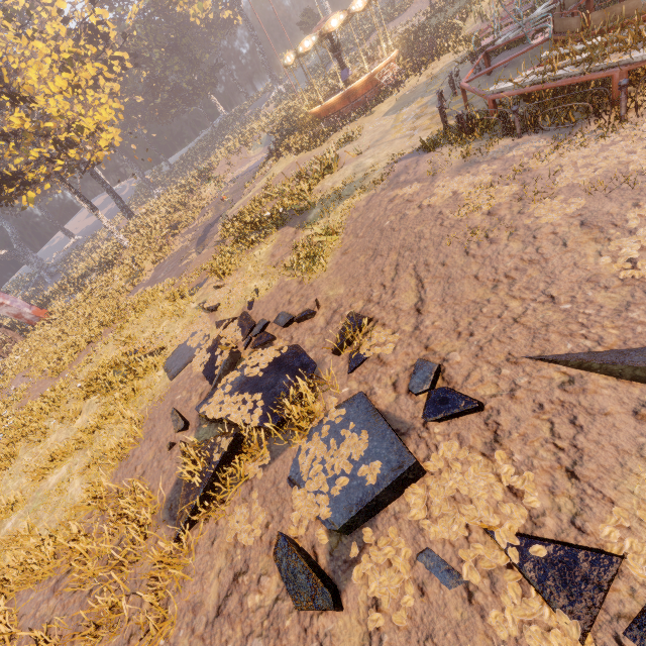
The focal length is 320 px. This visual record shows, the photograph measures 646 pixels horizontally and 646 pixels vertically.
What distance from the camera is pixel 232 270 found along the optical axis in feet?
40.1

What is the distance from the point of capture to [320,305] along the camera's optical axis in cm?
787

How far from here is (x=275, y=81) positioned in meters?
58.6

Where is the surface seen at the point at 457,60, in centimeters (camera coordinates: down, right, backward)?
(-1442, 739, -1772)

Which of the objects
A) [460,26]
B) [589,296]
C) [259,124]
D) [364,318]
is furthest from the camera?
[259,124]

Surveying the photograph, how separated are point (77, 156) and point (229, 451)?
33067 mm

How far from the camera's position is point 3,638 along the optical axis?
539cm

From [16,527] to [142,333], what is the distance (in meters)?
6.33

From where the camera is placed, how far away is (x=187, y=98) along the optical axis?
52.8m

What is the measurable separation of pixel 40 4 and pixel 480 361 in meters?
81.4

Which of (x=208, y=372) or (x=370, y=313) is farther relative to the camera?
(x=208, y=372)

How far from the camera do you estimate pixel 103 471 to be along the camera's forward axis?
773 centimetres

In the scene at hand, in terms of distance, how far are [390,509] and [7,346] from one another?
32955 millimetres

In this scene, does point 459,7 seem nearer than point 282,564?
No

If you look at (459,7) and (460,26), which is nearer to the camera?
(460,26)

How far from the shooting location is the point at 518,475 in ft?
11.3

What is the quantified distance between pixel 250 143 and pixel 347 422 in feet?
138

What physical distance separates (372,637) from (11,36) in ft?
137

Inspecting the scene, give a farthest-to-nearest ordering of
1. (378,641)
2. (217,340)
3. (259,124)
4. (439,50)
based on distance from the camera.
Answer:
1. (259,124)
2. (439,50)
3. (217,340)
4. (378,641)

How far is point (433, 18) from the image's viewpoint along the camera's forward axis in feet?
93.6

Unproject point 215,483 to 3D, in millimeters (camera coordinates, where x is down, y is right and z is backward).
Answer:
(2514, -1678, -5043)

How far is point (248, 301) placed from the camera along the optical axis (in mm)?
10039

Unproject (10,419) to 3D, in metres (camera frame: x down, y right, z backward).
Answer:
(3.66, -11.85, -12.25)
